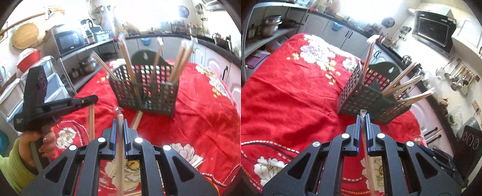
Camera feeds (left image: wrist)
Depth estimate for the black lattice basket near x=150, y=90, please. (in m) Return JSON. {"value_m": 0.203}
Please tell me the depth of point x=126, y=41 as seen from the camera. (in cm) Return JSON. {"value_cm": 142.4}
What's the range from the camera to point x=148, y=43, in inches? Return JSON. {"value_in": 49.9}
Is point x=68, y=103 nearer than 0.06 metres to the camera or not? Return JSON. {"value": false}
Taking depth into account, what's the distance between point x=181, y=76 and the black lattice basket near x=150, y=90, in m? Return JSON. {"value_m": 0.262}
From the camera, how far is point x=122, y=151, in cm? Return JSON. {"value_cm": 11.2}
